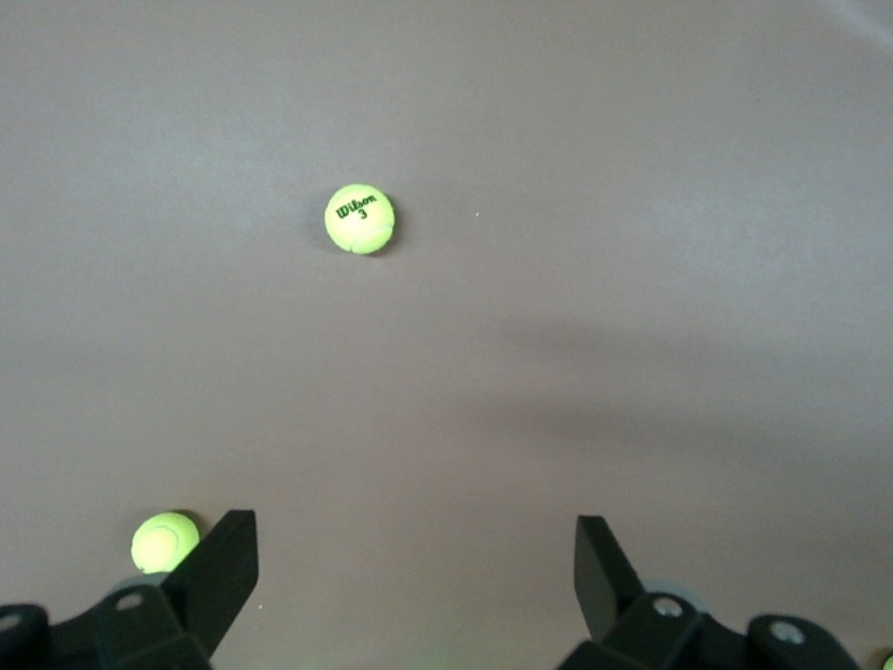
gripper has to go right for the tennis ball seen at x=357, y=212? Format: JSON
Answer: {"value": false}
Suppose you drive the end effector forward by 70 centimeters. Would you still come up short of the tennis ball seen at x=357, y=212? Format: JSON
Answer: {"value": false}
